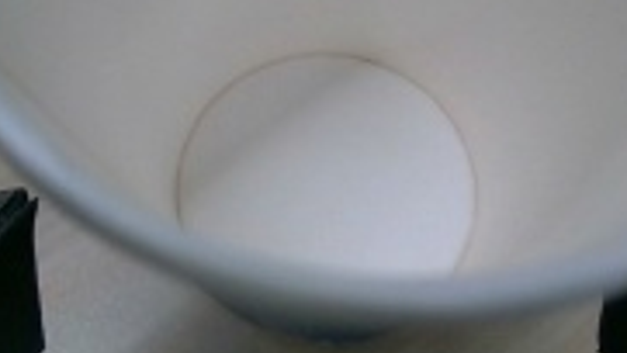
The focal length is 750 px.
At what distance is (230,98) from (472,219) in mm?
50

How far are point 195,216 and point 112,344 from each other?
0.091 ft

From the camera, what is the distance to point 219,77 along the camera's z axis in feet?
0.44

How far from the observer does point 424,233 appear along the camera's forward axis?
141 millimetres

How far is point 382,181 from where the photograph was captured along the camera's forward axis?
0.470 feet

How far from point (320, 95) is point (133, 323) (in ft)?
0.18

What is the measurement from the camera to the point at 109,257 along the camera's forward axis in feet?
0.46

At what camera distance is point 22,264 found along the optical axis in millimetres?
87

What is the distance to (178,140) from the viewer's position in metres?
0.13

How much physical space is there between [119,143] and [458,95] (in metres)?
0.07

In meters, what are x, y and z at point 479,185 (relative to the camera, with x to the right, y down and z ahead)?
(0.030, 0.002, 0.139)

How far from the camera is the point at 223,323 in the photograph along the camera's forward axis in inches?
5.34

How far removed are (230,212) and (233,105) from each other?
0.80 inches

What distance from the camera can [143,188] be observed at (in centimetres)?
10.8

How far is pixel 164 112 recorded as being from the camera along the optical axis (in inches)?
4.69

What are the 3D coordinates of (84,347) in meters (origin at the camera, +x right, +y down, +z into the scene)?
(-0.042, 0.031, 0.133)

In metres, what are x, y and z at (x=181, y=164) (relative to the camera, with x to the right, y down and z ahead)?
(-0.025, -0.002, 0.137)
